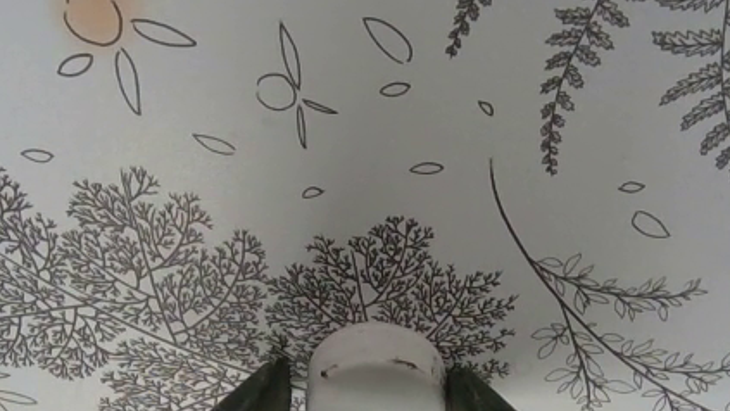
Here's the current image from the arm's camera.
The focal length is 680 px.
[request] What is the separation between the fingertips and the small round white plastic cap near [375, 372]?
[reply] ~1.6 centimeters.
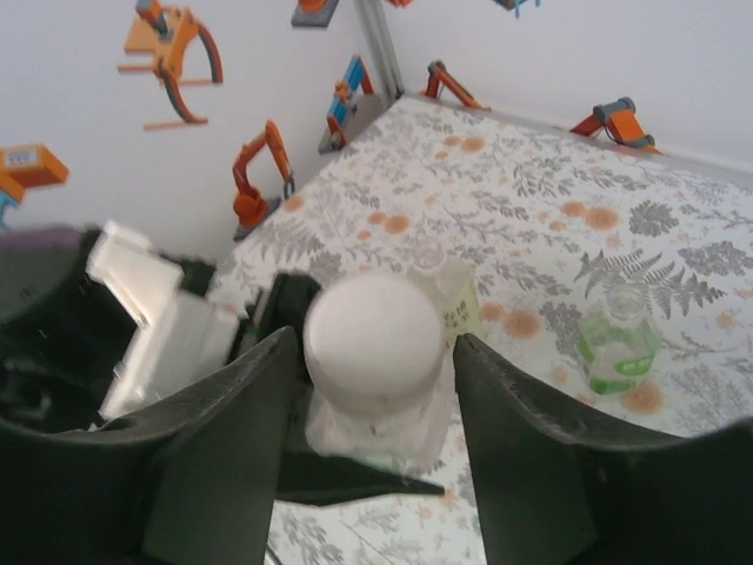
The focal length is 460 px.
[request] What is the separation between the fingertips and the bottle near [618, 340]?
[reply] ~32.3 centimeters.
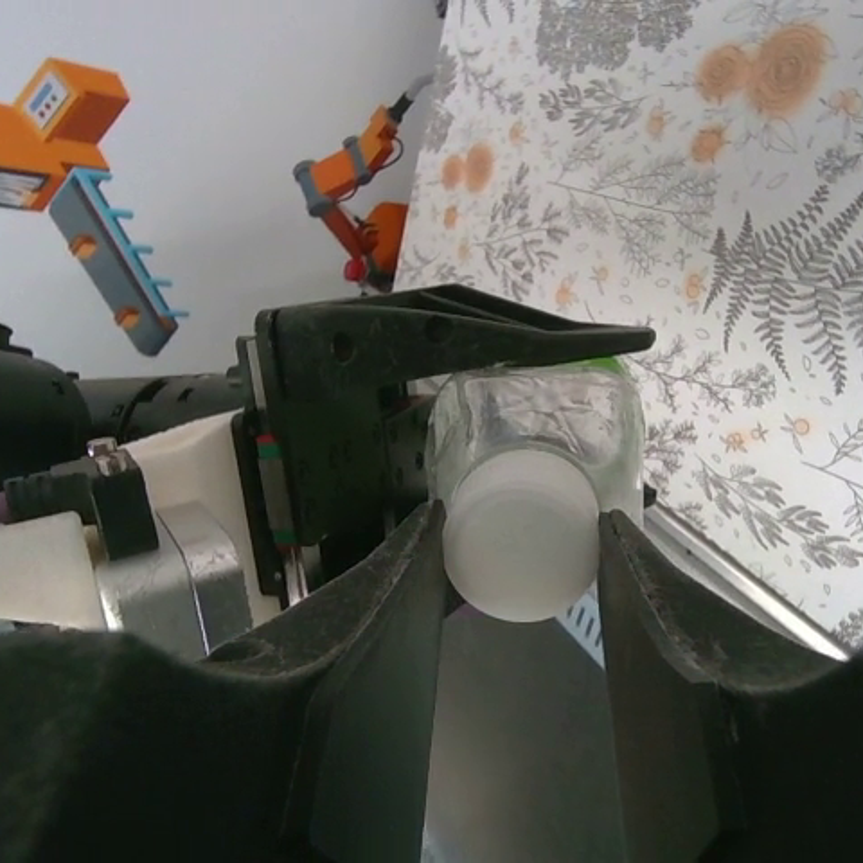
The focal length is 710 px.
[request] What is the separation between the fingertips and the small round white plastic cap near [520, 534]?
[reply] ~1.1 centimeters.
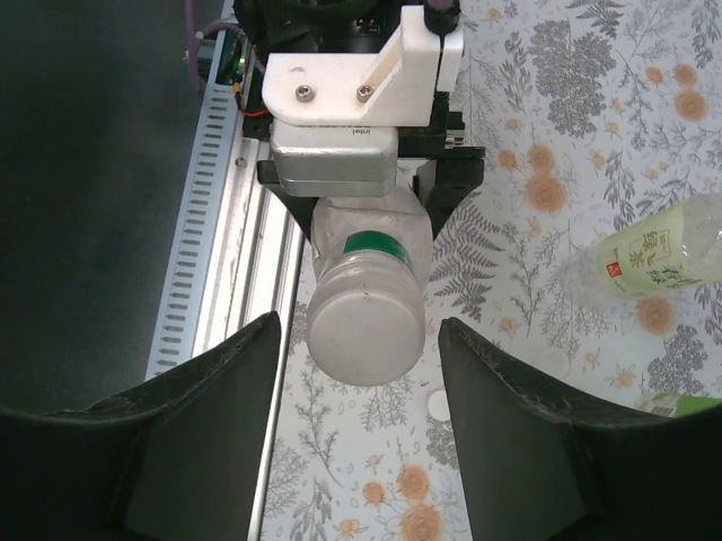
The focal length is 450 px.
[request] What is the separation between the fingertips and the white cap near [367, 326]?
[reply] ~0.9 centimeters.
